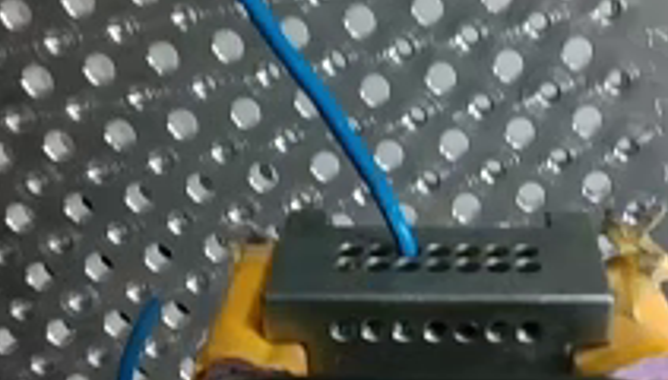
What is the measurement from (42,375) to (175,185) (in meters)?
0.08

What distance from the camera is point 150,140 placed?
1.012 feet

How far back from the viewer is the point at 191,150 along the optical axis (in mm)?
309

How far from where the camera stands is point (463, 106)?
0.994 ft

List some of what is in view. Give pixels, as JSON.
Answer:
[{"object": "connector", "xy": [432, 286]}, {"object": "blue cable", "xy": [273, 36]}]

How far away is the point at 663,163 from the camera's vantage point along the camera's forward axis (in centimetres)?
29.8

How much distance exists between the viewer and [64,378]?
1.100 ft

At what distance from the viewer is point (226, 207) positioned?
0.32 meters

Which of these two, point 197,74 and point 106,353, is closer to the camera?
point 197,74

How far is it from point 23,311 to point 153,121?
8.1 cm

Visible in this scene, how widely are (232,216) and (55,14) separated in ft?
0.26

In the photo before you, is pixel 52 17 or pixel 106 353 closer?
pixel 52 17

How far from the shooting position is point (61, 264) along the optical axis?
322 millimetres

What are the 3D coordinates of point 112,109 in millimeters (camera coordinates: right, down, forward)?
(-68, -25, 305)

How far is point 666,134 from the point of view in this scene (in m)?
0.30

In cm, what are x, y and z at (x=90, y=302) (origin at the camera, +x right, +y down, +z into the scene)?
(-8.1, 3.8, 32.8)

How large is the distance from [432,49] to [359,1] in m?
0.03
